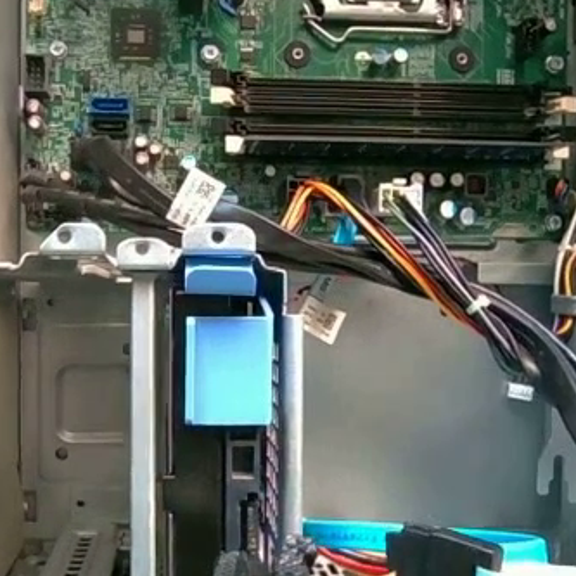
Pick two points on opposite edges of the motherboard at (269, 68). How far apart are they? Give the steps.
Physical size ~ 24.0 cm
Opposite edges: (25, 68), (564, 68)
Size in the image = 564 - 25 = 539 px
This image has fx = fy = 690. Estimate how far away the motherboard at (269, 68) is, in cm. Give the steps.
Distance = focal length * physical size / size in the image = 690 * 24.0 / 539 = 30.7 cm
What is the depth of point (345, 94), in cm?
29.7
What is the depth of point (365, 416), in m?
0.33
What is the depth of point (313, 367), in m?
0.33
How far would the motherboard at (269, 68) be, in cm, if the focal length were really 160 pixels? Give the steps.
Distance = focal length * physical size / size in the image = 160 * 24.0 / 539 = 7.1 cm
